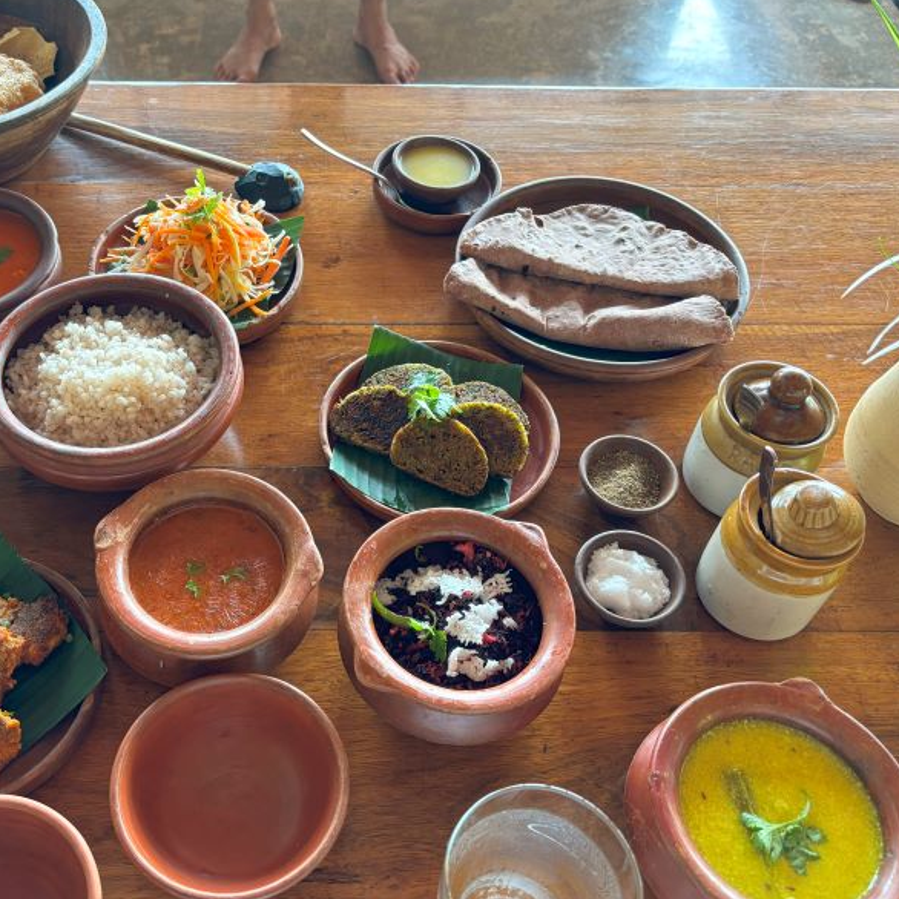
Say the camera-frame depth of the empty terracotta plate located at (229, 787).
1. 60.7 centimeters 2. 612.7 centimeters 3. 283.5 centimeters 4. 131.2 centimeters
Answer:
1
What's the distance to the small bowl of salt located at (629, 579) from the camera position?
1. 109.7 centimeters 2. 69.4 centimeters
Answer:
2
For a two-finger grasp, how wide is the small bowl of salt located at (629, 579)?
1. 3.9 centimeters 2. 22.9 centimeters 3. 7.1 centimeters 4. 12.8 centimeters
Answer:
3
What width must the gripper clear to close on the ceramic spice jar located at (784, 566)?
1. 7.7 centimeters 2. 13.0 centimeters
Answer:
1
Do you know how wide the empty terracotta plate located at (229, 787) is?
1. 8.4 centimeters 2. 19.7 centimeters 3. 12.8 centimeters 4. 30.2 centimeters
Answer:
3
